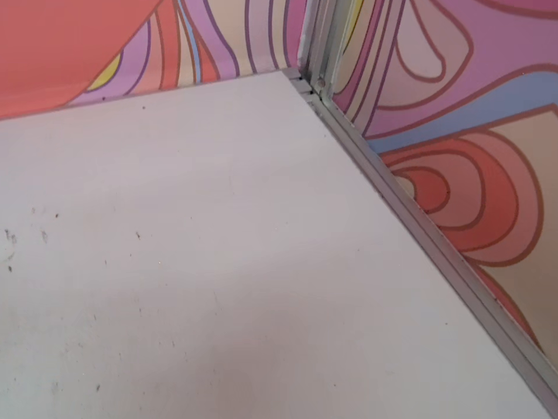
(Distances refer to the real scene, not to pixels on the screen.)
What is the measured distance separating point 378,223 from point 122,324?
209 mm

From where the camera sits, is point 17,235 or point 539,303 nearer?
point 17,235

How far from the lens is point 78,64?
394 millimetres

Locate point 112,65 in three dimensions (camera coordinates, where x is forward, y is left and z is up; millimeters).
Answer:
(413, 185, 149)

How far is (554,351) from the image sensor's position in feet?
1.074

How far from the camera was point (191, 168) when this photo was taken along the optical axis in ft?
1.141

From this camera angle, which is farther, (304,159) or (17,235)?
(304,159)

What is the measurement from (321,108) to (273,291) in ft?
0.820

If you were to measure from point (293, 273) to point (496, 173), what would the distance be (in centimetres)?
17.5

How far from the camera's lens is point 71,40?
378 millimetres

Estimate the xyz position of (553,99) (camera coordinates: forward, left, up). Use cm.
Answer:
(30.1, -16.9, 6.5)

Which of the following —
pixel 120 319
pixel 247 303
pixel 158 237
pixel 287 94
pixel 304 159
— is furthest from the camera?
pixel 287 94

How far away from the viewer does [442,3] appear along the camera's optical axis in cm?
36.2

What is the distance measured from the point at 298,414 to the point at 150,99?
0.320 meters

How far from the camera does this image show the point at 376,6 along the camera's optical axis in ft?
1.408

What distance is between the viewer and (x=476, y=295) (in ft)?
1.171

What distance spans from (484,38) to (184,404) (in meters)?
0.323

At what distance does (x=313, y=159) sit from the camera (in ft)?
1.234

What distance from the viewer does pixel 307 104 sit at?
1.550ft

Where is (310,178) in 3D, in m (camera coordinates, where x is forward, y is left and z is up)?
(0.359, -0.023, 0.024)

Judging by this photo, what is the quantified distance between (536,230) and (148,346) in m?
0.282

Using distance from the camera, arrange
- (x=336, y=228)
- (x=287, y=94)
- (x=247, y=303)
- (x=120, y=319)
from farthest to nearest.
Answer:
1. (x=287, y=94)
2. (x=336, y=228)
3. (x=247, y=303)
4. (x=120, y=319)

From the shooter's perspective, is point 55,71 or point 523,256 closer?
point 523,256
